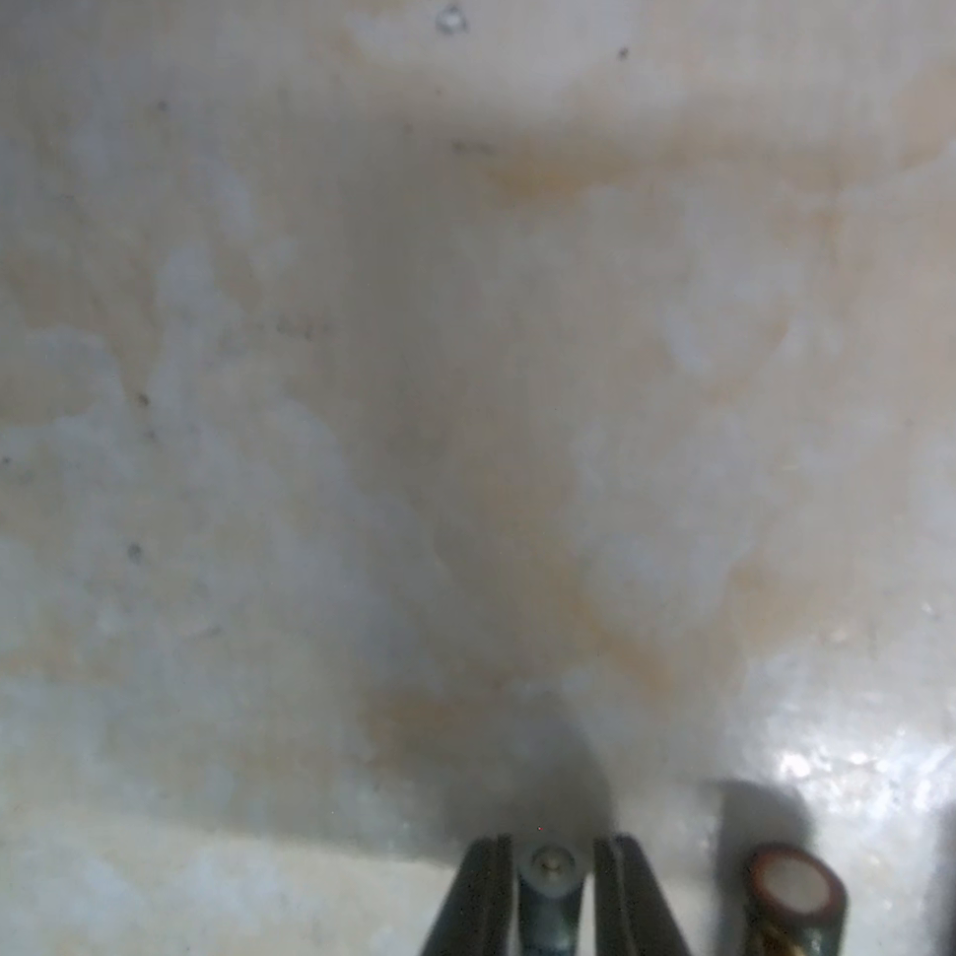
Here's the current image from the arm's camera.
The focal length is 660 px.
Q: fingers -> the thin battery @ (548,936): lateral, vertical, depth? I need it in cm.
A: Left 0.3 cm, then down 0.5 cm, then back 0.6 cm
